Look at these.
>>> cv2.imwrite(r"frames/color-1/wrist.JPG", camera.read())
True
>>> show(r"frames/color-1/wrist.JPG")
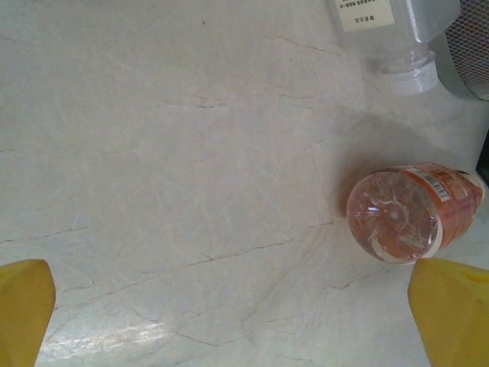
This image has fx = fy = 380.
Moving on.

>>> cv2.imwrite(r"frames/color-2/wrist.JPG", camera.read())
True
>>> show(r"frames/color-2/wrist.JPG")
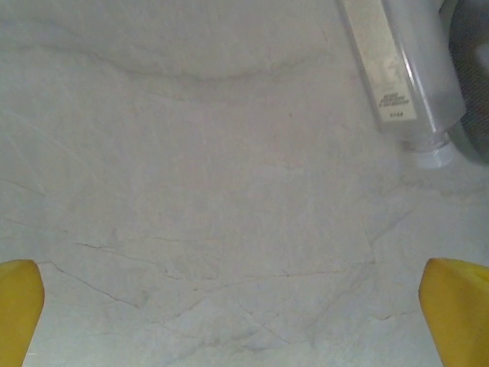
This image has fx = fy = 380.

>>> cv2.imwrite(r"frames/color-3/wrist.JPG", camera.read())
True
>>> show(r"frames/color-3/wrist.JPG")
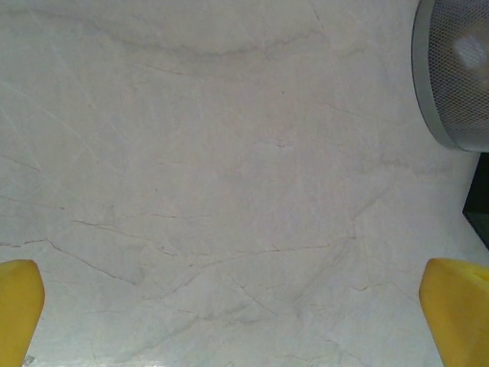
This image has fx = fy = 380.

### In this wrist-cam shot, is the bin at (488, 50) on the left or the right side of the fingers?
That's right.

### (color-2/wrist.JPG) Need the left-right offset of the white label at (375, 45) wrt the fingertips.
Something like 11.8 cm to the right.

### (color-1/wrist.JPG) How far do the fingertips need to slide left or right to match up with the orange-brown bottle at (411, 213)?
Just about 10.5 cm to the right.

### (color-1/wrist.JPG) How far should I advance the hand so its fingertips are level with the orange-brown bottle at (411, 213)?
10.6 cm forward.

